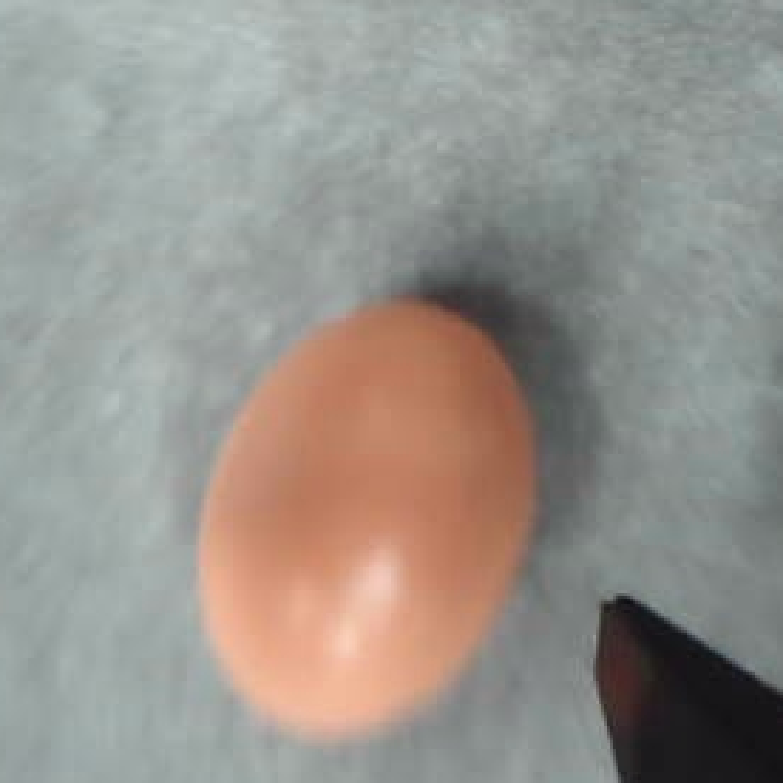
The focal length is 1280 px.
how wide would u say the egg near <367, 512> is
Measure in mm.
43 millimetres
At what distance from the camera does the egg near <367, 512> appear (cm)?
16.1 centimetres
